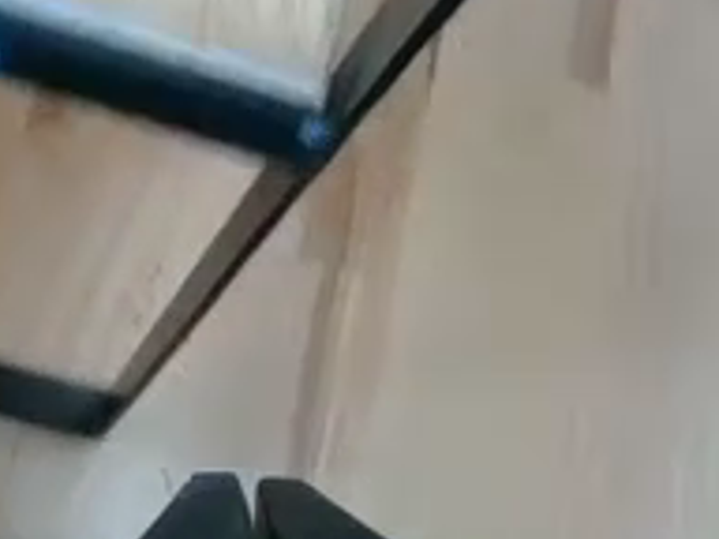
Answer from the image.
Input: Can you estimate how far the spot at pixel (634, 510) is from the spot at pixel (144, 58)?
a: 41 cm
b: 20 cm
Output: b
Input: Can you estimate how far the spot at pixel (323, 267) is from the spot at pixel (162, 192)?
a: 2 cm
b: 4 cm
Output: b
Input: Can you estimate how far the spot at pixel (443, 327) is from the spot at pixel (705, 114)?
a: 17 cm
b: 9 cm
Output: b
